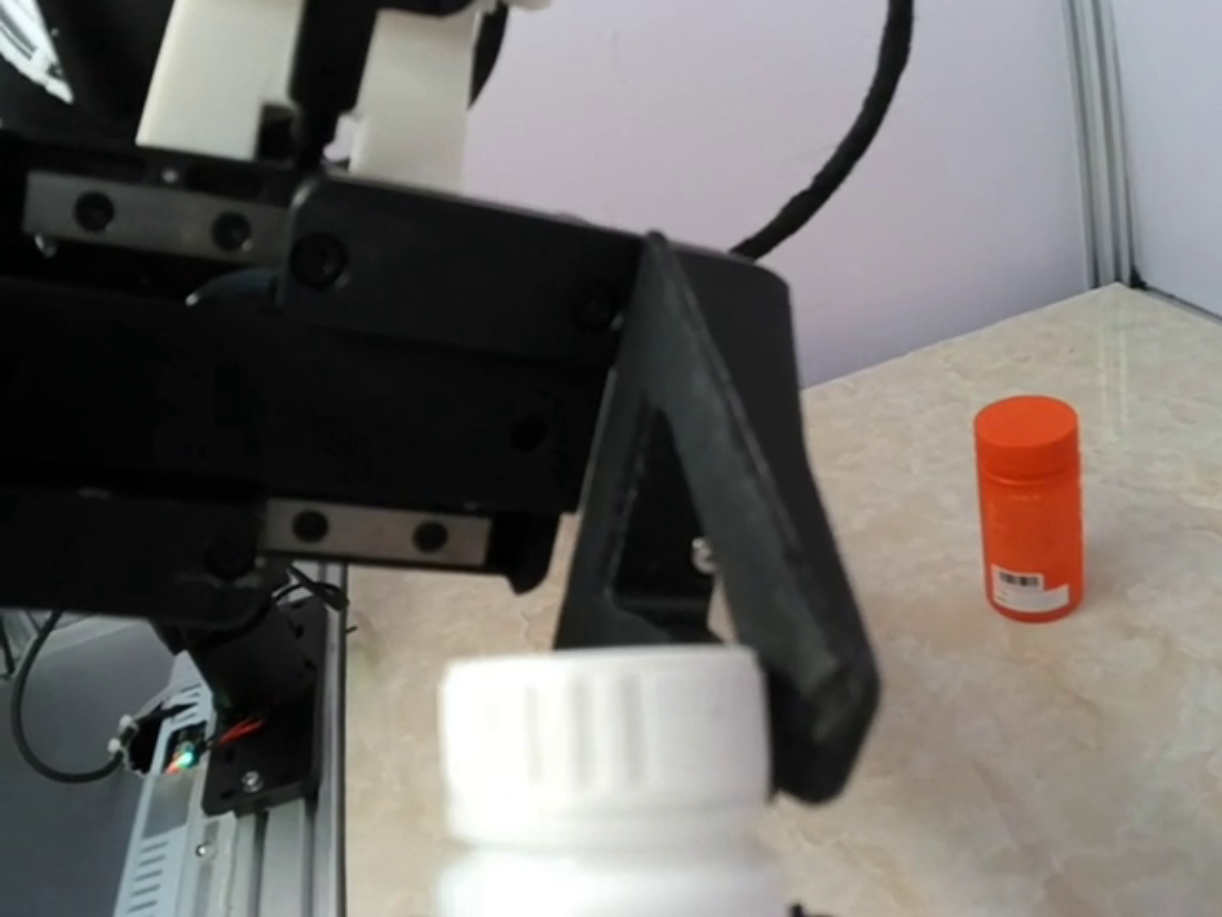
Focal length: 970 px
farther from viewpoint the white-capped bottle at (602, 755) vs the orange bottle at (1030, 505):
the orange bottle
